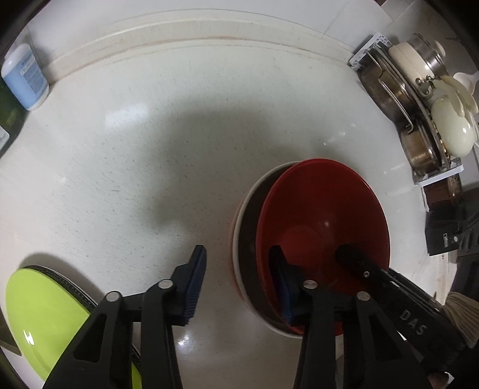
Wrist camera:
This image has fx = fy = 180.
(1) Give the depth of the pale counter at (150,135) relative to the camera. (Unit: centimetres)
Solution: About 16.5 cm.
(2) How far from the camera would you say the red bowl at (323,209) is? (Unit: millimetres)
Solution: Approximately 145 mm.
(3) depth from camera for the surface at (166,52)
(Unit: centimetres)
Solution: Somewhere near 19.4 cm.
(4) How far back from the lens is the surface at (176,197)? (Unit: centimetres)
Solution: Somewhere near 16.0 cm.
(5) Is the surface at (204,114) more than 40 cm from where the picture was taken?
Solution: no
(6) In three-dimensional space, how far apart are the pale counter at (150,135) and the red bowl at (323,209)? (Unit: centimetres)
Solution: 18.1 cm
